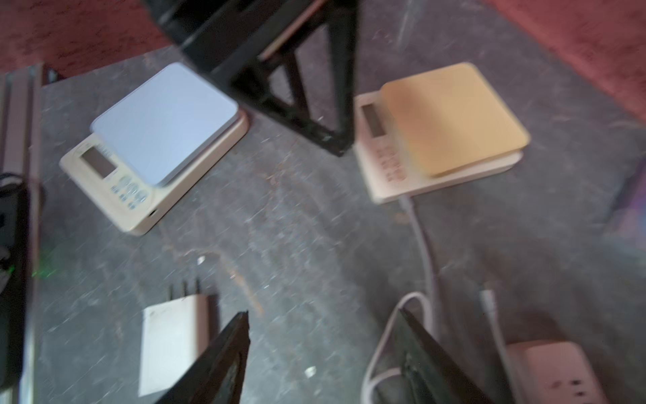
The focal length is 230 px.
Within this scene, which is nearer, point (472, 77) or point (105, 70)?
point (472, 77)

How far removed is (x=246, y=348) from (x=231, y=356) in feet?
0.04

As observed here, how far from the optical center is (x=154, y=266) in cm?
23.0

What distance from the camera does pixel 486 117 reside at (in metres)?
0.25

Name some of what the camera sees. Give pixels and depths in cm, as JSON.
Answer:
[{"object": "blue scale", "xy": [164, 122], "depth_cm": 25.9}, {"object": "loose white charger", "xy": [171, 346], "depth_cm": 18.2}]

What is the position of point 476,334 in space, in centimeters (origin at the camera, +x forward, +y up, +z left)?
(20.3, -11.4, -14.2)

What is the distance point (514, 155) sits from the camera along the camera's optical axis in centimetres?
24.7

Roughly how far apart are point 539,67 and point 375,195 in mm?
329

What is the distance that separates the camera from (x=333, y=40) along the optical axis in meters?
0.10

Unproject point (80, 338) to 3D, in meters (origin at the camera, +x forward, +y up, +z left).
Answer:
(0.207, -0.120, 0.218)

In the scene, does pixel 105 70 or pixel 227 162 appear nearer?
pixel 227 162

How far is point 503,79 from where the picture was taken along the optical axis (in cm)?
32.3

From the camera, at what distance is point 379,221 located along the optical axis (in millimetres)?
245

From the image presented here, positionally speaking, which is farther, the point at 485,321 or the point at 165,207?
the point at 165,207

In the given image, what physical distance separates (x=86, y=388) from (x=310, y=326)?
0.641ft

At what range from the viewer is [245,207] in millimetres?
254

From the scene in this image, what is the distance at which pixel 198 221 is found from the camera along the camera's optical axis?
0.25m

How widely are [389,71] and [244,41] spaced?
1.041ft
